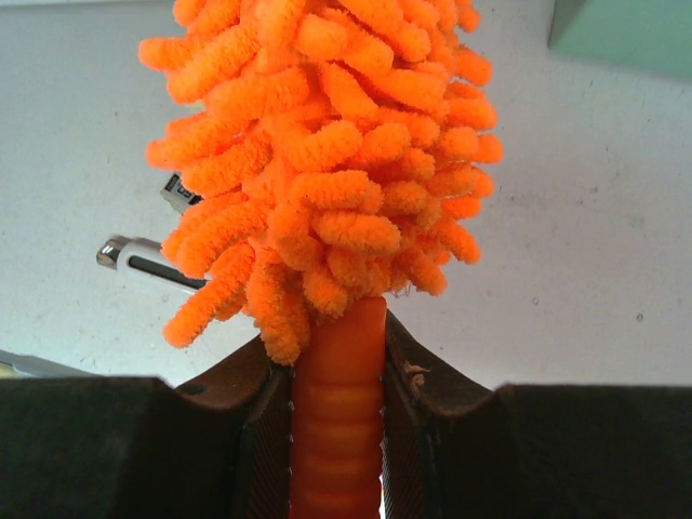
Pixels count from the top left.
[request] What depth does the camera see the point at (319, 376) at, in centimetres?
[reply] 10.3 centimetres
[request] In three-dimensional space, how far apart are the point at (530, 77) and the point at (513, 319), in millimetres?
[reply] 187 millimetres
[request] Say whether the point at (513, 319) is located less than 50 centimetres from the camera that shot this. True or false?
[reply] true
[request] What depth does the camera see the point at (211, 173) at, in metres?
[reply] 0.094 metres
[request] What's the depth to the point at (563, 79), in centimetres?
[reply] 32.9 centimetres
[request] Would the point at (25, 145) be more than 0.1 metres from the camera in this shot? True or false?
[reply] true
